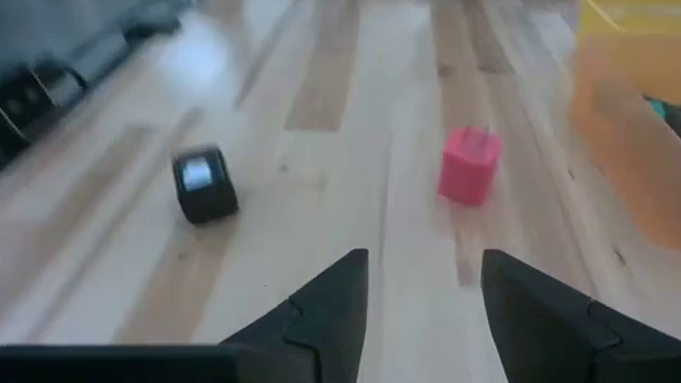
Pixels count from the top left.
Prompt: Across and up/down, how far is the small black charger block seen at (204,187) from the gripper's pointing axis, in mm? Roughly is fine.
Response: Left: 121 millimetres / down: 26 millimetres.

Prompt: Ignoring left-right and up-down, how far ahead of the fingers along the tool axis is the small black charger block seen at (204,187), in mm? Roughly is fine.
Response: 134 millimetres.

